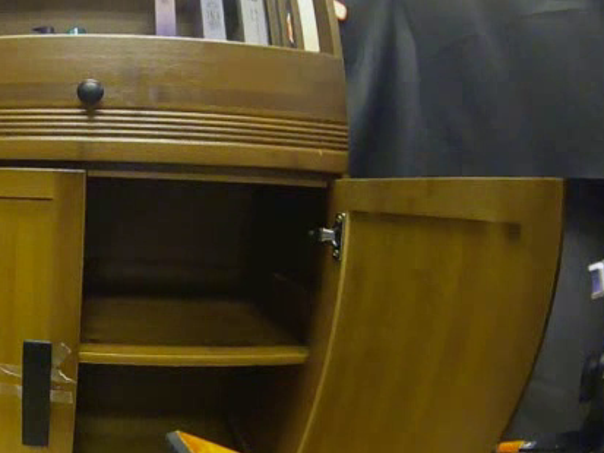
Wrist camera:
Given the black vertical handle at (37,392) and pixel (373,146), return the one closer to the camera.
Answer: the black vertical handle at (37,392)
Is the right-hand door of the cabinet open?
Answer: Yes, the right-hand door is swung open.
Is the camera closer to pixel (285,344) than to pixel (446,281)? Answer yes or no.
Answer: no
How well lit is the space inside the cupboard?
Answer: Dim and shadowy
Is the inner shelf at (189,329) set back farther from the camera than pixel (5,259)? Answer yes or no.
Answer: yes
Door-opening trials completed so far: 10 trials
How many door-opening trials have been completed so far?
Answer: 10 trials have been completed so far.
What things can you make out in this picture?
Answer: I can see a wooden cabinet with doors and a shelf, a round dark knob, a black handle, a metal hinge, a row of upright book-like items on top, and a dark backdrop.
